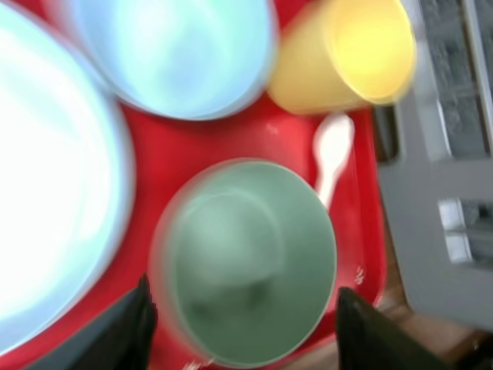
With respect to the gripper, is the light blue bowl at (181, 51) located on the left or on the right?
Looks like left.
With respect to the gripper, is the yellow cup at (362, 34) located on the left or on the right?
Looks like right.
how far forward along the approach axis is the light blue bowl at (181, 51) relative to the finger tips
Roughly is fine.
Still 172 mm.
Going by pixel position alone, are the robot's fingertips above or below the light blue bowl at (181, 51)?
The robot's fingertips appear below the light blue bowl at (181, 51) in the picture.
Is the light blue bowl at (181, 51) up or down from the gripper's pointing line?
It's up in the gripper's frame.
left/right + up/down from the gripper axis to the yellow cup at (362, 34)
You'd move 80 mm to the right and 66 mm up.
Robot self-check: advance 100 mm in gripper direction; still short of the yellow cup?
Yes
